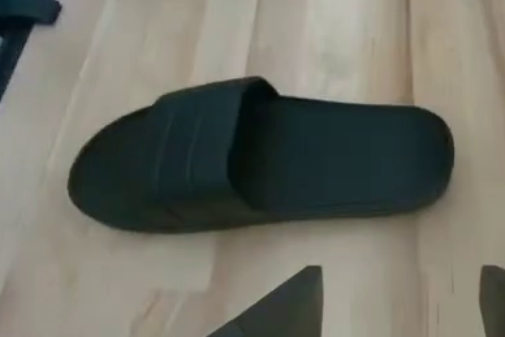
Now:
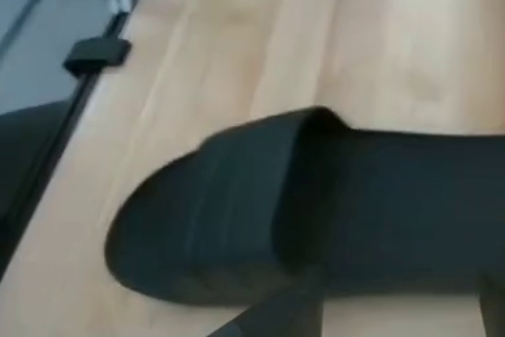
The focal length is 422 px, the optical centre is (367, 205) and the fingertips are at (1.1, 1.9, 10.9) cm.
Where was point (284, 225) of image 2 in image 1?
[234, 166]
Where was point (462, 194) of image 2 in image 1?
[364, 147]
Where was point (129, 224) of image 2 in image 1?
[88, 167]
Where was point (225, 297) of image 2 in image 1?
[185, 224]
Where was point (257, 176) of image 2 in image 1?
[213, 128]
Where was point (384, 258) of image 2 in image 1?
[308, 192]
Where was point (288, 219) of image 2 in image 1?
[236, 162]
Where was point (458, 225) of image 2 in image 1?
[361, 169]
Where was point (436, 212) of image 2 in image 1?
[345, 159]
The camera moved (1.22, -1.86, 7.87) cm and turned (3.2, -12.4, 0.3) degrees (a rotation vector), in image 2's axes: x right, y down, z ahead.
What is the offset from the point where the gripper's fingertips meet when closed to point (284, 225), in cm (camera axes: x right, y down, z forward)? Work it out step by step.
Match in image 1: (234, 166)
Lens distortion: small
With the camera's turn undone = (234, 166) rotated by (-3.2, 12.4, -0.3) degrees = (330, 191)
Disparity in x = 330 - 284 = 46 px
Pixels from centre = 330 - 367 = -37 px
Depth = (focal length × move right - pixels from centre × move ahead) / disparity = (422 × 1.22 - (-37) × 7.87) / 46 = (514.84 - (-291.19)) / 46 = 806.03 / 46 = 17.5 cm
Right of the camera = (x - centre x) × depth / focal length = (284 - 367) × 17.5 / 422 = -3.4 cm
Down from the camera = (y - centre y) × depth / focal length = (225 - 205) × 17.5 / 422 = 0.8 cm
Offset = (right, down, depth) - fingertips = (-3.4, 0.8, 17.5) - (1.1, 1.9, 10.9) = (-4.5, -1.1, 6.6) cm
Between the fingers? no
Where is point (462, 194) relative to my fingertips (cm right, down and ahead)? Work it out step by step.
Match in image 1: (364, 147)
Lens distortion: small
With the camera's turn undone = (364, 147) rotated by (-3.2, 12.4, -0.3) degrees = (456, 170)
Disparity in y = 170 - 194 = -24 px
Pixels from centre = 170 - 205 = -35 px
Depth = (focal length × move down - pixels from centre × move ahead) / disparity = (422 × (-1.86) - (-35) × 7.87) / (-24) = (-784.92 - (-275.45)) / (-24) = -509.47 / (-24) = 21.2 cm
Right of the camera = (x - centre x) × depth / focal length = (462 - 367) × 21.2 / 422 = 4.8 cm
Down from the camera = (y - centre y) × depth / focal length = (194 - 205) × 21.2 / 422 = -0.6 cm
Offset = (right, down, depth) - fingertips = (4.8, -0.6, 21.2) - (1.1, 1.9, 10.9) = (3.7, -2.5, 10.3) cm
Between the fingers? no
